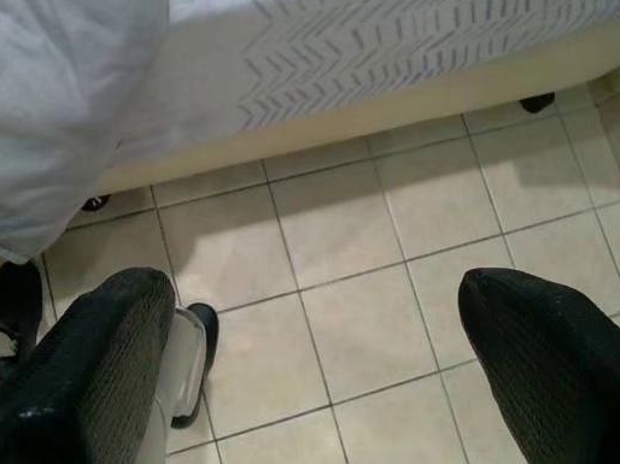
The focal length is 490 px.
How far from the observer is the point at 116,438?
2.69 inches

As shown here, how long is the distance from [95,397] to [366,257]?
2.448ft

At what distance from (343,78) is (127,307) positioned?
0.49 m

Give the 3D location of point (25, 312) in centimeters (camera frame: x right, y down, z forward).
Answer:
(-39.5, 11.2, 65.5)

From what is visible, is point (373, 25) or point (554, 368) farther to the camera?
point (373, 25)

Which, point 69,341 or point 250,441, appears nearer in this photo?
point 69,341

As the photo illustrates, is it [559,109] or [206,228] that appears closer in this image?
[206,228]

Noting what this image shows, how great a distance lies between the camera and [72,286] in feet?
2.29

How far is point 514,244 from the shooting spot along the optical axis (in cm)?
85.6

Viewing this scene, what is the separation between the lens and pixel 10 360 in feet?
2.13

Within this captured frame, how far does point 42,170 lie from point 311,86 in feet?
0.94

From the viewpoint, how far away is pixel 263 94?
19.66 inches

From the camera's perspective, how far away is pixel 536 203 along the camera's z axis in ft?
2.88

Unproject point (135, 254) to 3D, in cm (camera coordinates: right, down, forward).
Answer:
(-26.1, 3.4, 72.0)

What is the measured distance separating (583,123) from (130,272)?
1003 millimetres

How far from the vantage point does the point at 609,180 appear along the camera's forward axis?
2.983 feet

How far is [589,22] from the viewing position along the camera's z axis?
1.973ft

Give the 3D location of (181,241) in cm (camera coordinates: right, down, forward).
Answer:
(-19.7, 1.5, 73.9)

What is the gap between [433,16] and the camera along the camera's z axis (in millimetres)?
476

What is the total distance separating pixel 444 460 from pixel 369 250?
0.35m

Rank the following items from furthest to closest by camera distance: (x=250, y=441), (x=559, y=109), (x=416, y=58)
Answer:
1. (x=559, y=109)
2. (x=250, y=441)
3. (x=416, y=58)

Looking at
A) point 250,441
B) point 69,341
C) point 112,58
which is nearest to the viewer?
point 69,341

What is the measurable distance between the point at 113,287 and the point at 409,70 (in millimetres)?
534
